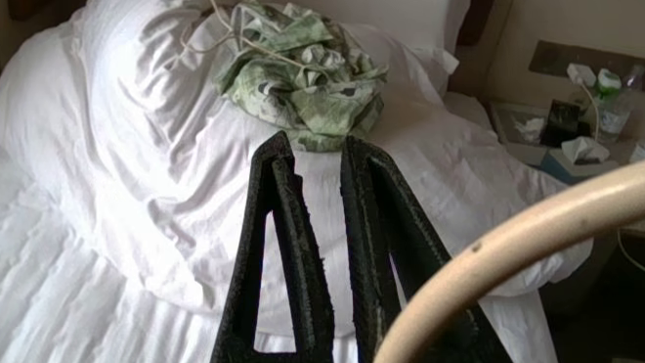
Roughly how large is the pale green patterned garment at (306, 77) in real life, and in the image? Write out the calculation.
Real size ≈ 27.3 cm
Edges: (233, 26), (373, 124)
Apparent size = √((373 − 233)² + (124 − 26)²) = 171 px
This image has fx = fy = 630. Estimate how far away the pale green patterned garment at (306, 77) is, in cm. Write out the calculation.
Depth = focal length × real size ÷ apparent size = 630 × 27.3 ÷ 171 = 100.6 cm
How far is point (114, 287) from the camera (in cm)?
104.5
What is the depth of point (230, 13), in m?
1.054
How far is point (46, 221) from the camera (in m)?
1.142
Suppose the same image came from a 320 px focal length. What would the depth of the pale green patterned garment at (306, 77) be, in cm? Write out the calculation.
Depth = focal length × real size ÷ apparent size = 320 × 27.3 ÷ 171 = 51.1 cm
